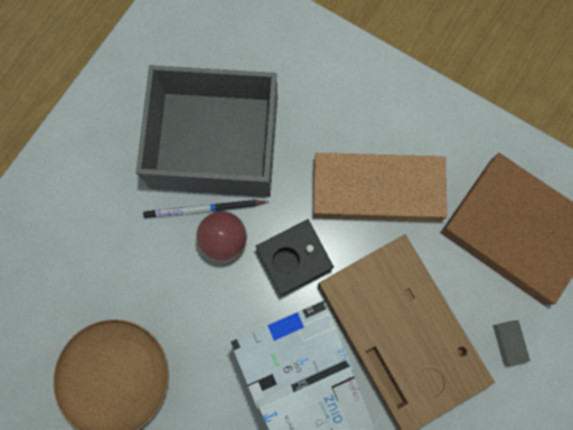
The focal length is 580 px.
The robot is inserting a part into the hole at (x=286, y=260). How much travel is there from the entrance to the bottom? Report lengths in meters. 0.024
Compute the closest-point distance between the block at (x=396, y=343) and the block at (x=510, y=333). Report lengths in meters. 0.026
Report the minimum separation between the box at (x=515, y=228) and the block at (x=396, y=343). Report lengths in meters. 0.043
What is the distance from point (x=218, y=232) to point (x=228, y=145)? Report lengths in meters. 0.127
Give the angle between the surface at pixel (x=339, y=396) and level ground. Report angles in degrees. 25
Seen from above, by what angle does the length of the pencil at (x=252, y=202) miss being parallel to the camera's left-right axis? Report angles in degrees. 6
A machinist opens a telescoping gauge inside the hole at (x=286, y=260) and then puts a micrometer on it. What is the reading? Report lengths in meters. 0.031
